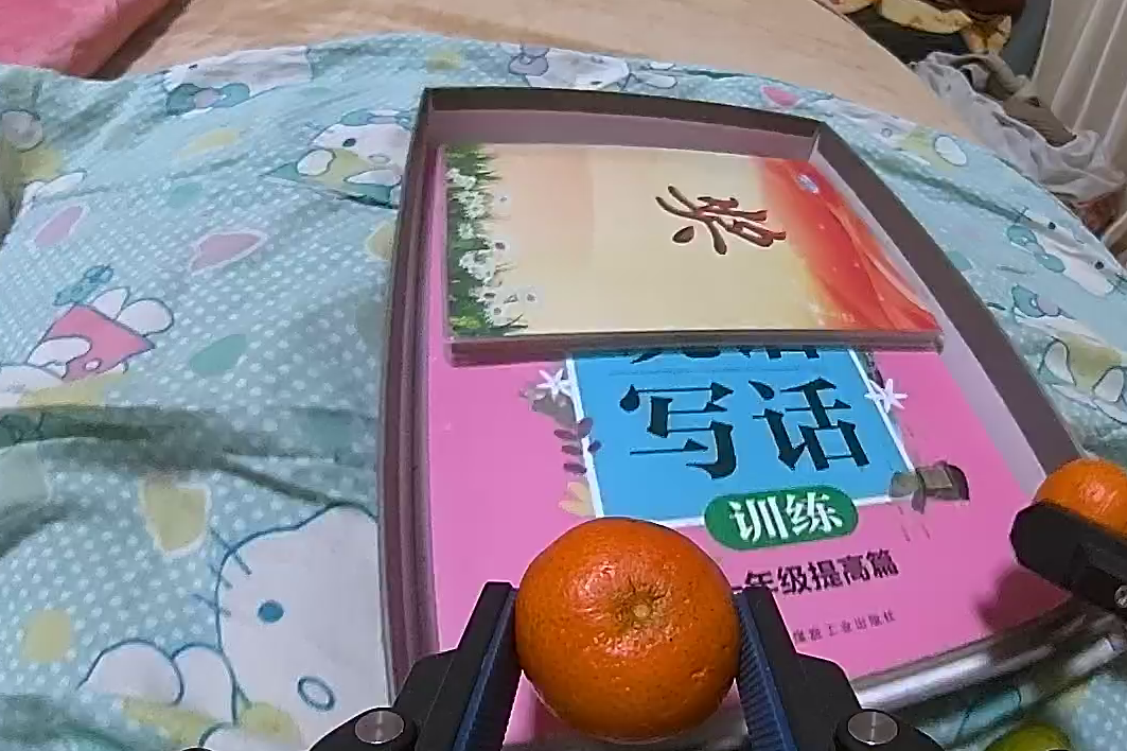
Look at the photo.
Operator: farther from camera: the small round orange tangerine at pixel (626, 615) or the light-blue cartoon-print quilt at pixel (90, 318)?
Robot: the light-blue cartoon-print quilt
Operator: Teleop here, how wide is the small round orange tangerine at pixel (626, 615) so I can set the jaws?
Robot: approx. 36 mm
